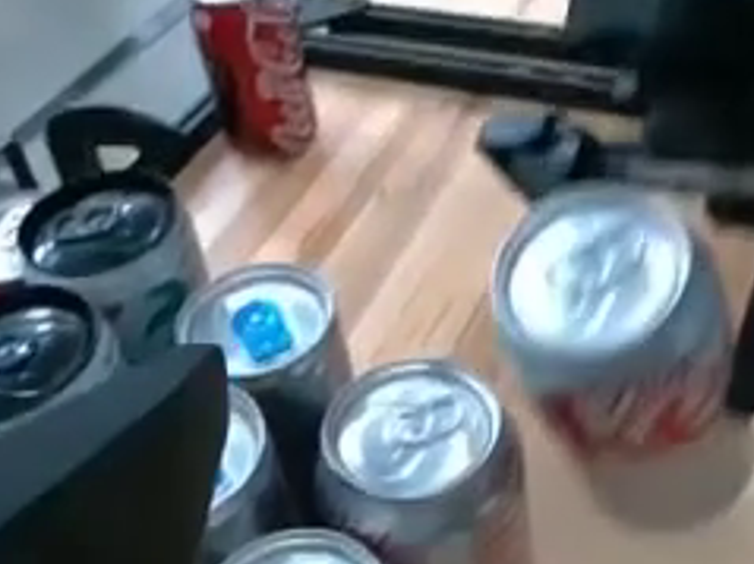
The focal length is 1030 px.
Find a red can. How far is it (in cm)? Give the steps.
Position in the image: (244, 4)
Opposite edges: (210, 73), (300, 54)
Apparent size = √((300 − 210)² + (73 − 54)²) = 92 px
Real size ≈ 5.9 cm
Distance = focal length × real size ÷ apparent size = 1030 × 5.9 ÷ 92 = 66.1 cm
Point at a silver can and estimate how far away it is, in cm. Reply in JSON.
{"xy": [108, 237], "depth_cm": 34.1}
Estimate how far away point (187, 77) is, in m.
2.521
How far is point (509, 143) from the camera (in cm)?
38.4
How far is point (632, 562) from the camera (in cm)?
40.6
